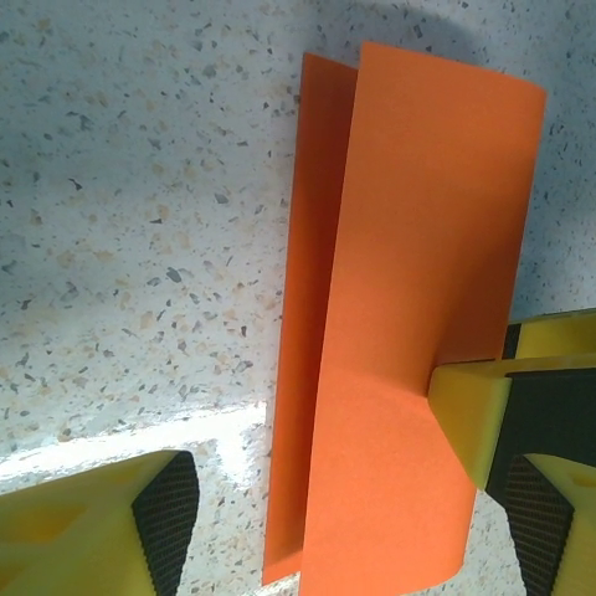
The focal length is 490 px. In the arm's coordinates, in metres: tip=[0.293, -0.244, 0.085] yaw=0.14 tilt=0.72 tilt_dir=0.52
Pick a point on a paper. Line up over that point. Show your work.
Paper: at (407, 273)
Going straight down, the gripper lands at: (200, 365)
Gap right in the picture ≈ 0.062 m
Gap up in the picture ≈ 0.026 m
Picture right, in the arm's axes = (cos(yaw), sin(yaw)) = (cos(0.14), sin(0.14)) = (0.990, 0.140)
Picture up, in the arm's axes = (-sin(yaw), cos(yaw)) = (-0.140, 0.990)
Move = gap right * picture right + gap up * picture up = 0.062 * (0.990, 0.140) + 0.026 * (-0.140, 0.990) = (0.058, 0.034) m
Target = tip + move = (0.293, -0.244) + (0.058, 0.034) = (0.351, -0.210) m
Distance to move = sqrt(0.058^2 + 0.034^2) = 0.067 m
Lined up to begin with (within 0.02 m)? 0.067 >= 0.02, so no
